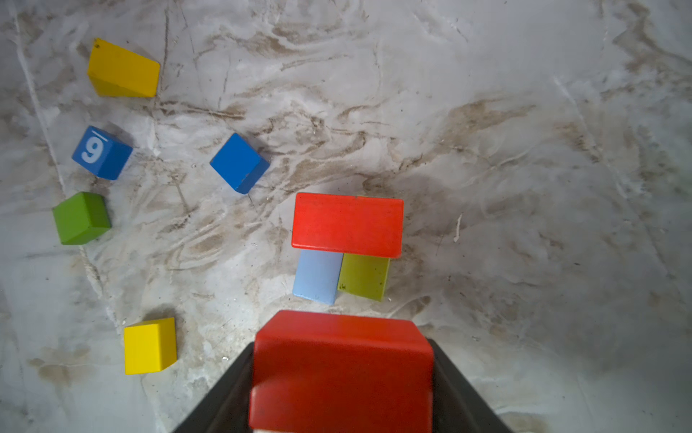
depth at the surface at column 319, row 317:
3.9 inches
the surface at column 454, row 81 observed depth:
6.9 inches
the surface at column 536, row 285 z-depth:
6.1 inches
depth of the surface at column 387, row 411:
3.1 inches
